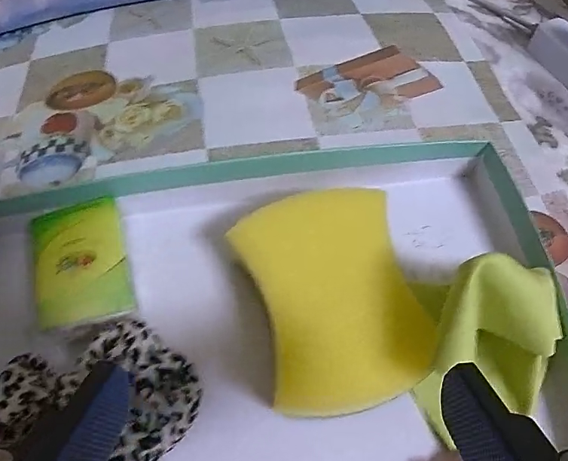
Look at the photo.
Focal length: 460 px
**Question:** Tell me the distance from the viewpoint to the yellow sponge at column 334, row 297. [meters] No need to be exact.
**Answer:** 0.19 meters

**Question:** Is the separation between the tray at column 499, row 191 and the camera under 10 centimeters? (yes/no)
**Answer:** No

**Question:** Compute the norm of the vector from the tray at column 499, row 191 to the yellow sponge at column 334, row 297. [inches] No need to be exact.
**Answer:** 5 inches

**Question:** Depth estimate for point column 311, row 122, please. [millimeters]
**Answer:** 281 millimeters

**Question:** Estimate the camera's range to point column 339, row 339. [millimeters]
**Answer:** 180 millimeters

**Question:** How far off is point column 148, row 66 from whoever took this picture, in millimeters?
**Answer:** 303 millimeters

